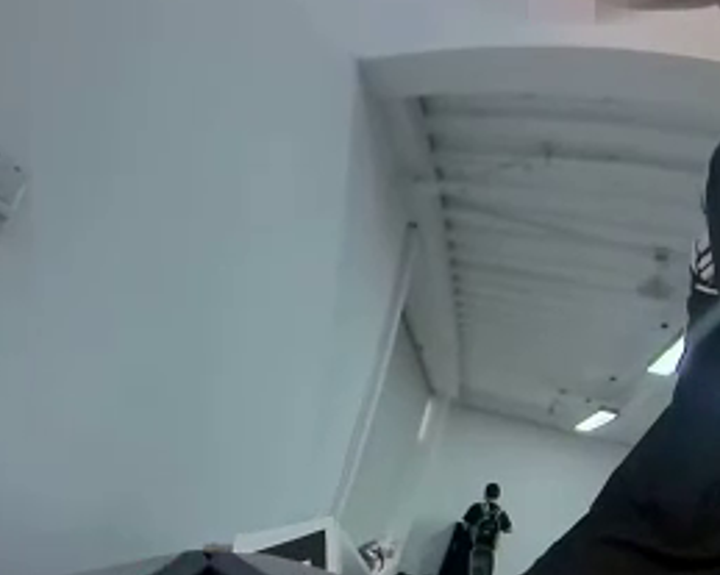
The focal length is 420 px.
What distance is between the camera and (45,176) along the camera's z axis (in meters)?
0.47

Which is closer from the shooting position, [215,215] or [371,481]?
[215,215]

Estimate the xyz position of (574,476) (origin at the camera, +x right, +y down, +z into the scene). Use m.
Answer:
(2.842, 2.249, 5.149)

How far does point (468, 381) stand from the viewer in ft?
17.53

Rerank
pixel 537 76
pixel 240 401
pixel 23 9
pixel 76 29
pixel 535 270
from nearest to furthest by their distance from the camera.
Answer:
pixel 23 9 → pixel 76 29 → pixel 240 401 → pixel 537 76 → pixel 535 270

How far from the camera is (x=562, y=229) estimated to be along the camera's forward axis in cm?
254.6

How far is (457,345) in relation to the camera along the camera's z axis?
14.469 ft

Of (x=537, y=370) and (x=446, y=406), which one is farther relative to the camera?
(x=446, y=406)

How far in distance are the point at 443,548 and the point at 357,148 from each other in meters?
5.16

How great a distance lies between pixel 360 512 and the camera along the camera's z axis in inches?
125.87

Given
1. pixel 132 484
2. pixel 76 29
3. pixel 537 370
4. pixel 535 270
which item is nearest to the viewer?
pixel 76 29

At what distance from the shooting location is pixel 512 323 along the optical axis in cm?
374.9

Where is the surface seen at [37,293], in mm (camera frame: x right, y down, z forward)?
(-436, -5, 463)

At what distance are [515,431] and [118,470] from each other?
18.702ft

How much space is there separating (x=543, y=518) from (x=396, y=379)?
3275mm

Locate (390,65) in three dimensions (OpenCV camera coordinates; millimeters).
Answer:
(145, -803, 1529)

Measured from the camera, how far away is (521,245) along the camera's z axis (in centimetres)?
281.5

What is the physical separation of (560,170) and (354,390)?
148.4cm

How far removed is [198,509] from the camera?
867 millimetres

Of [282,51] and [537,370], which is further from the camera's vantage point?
[537,370]

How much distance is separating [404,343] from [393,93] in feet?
7.64

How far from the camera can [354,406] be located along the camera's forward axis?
2.00 metres

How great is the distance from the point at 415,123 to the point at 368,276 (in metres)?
0.73
